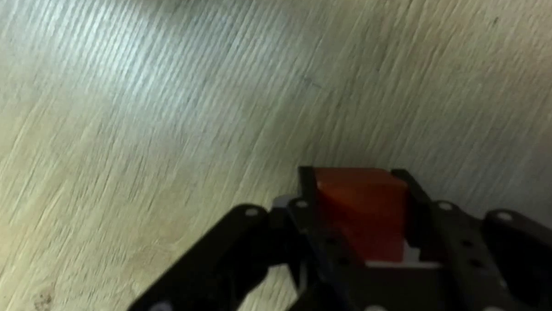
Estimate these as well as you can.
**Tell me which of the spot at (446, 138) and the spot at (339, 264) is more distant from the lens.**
spot at (446, 138)

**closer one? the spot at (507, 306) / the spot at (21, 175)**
spot at (507, 306)

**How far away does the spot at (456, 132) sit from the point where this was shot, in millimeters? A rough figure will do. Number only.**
179

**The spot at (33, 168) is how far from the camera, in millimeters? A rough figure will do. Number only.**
191

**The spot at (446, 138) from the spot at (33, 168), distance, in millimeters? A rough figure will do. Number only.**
228

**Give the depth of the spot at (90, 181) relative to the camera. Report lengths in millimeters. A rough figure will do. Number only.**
191

